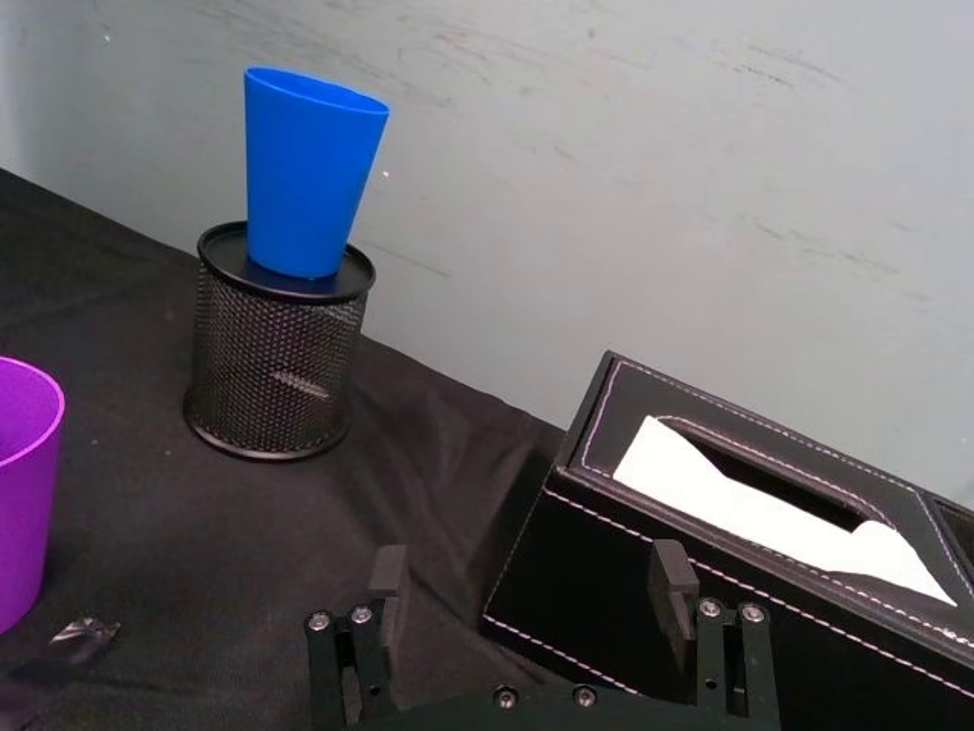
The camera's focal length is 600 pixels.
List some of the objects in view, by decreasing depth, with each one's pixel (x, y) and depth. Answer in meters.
1. black mesh pen holder: [273, 354], 0.279 m
2. blue plastic cup: [312, 143], 0.247 m
3. white tissue: [661, 465], 0.237 m
4. black leather tissue box: [569, 594], 0.235 m

